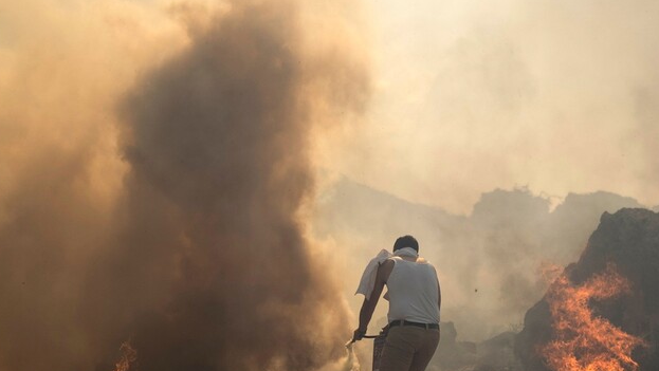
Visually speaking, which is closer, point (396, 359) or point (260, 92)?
point (396, 359)

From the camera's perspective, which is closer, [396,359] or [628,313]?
[396,359]

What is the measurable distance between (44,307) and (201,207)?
4372 millimetres

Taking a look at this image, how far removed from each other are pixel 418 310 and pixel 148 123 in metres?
11.2

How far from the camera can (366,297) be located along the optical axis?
947cm

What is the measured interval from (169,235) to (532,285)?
38209 mm

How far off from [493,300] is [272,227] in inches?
1706

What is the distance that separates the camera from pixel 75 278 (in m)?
17.4

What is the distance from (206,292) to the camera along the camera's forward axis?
54.1 feet

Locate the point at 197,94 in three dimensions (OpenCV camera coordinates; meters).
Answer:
(-3.38, -2.33, 18.26)

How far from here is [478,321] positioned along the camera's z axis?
55151 mm

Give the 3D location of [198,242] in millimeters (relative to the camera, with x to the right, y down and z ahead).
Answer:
(-3106, 1349, 17009)

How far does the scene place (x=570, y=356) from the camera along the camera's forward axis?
24.3 metres

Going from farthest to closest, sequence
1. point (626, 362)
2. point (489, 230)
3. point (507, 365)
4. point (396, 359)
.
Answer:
point (489, 230) → point (507, 365) → point (626, 362) → point (396, 359)

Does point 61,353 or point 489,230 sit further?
point 489,230

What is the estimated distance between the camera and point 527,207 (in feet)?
239

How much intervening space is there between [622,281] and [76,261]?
1925 cm

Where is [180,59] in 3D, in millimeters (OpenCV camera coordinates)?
(-3948, -3335, 18910)

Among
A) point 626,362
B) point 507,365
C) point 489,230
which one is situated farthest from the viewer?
point 489,230

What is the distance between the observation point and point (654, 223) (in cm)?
2696

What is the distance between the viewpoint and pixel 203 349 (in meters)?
15.8

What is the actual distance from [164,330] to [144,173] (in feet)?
12.9

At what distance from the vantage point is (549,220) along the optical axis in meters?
71.0
